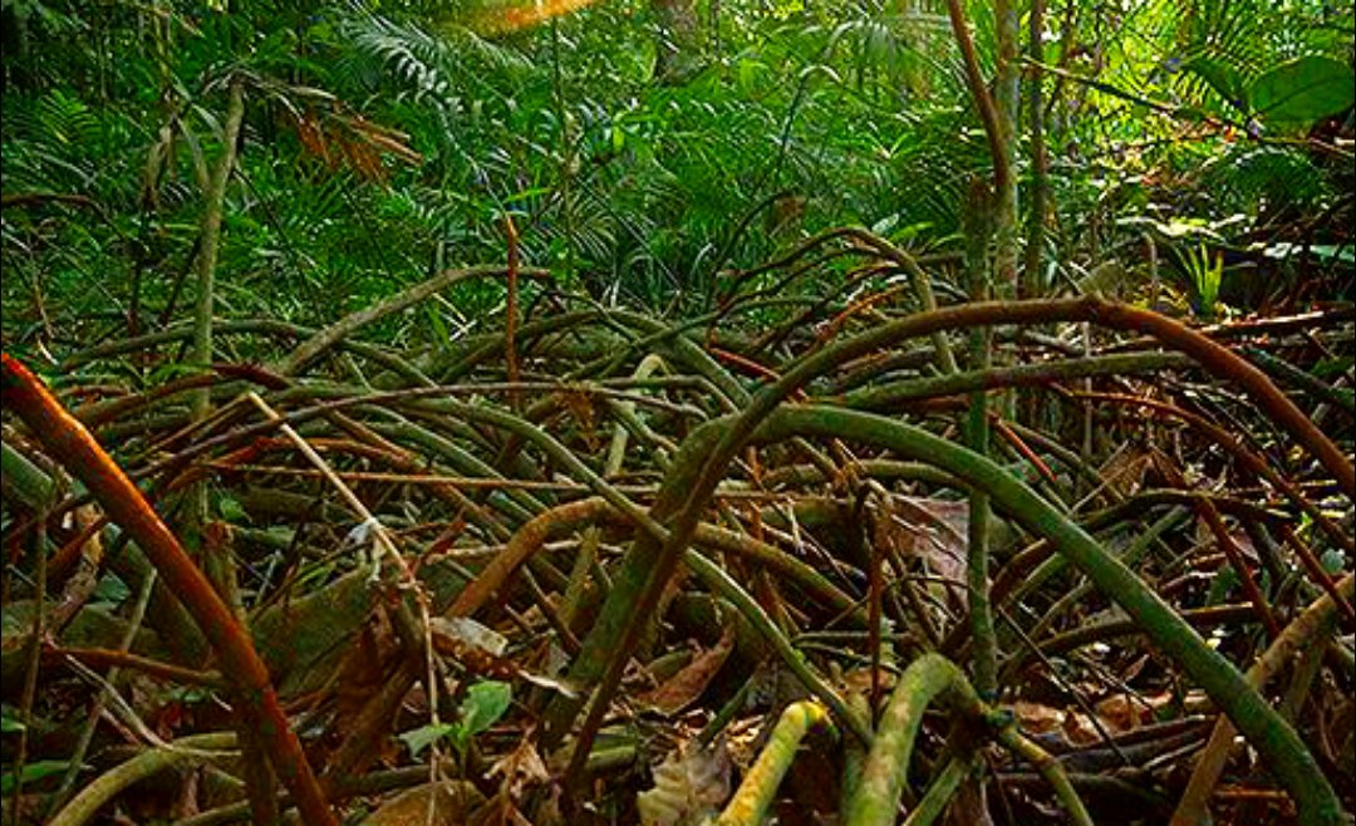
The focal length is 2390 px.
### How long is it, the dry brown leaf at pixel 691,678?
13 cm.

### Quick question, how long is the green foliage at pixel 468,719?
11 cm.

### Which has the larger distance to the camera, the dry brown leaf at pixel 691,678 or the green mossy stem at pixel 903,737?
The dry brown leaf.

